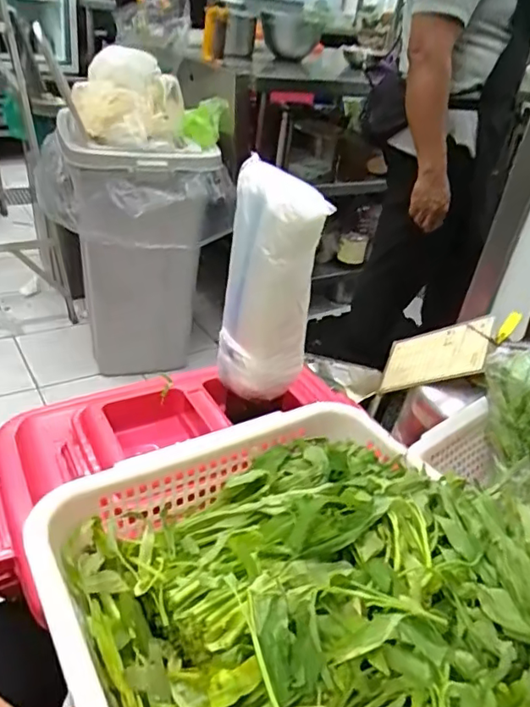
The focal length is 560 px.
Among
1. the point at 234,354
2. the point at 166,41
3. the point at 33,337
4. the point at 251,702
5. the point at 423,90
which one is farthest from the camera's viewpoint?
the point at 33,337

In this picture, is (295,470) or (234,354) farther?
(234,354)

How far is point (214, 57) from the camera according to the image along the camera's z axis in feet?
4.721

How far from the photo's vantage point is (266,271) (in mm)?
554

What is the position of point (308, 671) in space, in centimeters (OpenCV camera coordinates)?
(2.6, 18.9, 33.2)

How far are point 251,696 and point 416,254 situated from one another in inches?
51.00

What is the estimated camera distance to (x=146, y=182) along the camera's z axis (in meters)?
1.372

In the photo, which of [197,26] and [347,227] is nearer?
[197,26]

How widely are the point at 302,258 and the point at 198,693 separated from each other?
1.215 feet

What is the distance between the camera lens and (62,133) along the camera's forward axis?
163.6 centimetres

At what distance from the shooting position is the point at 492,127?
132.4 cm

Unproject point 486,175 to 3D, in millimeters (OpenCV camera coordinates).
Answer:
(546, -440, 1377)

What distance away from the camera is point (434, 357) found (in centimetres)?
78.2

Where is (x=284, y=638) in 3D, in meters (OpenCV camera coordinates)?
(0.011, 0.171, 0.336)

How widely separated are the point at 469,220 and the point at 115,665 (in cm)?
134.6

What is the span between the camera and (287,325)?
1.972 feet

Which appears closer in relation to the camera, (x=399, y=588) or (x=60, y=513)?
(x=399, y=588)

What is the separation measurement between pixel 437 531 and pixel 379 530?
0.047 metres

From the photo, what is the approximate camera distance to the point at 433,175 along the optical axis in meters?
1.233

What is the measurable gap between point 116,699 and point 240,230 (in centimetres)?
42.6

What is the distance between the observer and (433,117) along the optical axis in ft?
3.999

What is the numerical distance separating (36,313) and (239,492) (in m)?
1.754

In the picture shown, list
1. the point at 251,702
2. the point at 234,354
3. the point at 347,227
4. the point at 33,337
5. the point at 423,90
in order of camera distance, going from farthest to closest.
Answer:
1. the point at 347,227
2. the point at 33,337
3. the point at 423,90
4. the point at 234,354
5. the point at 251,702
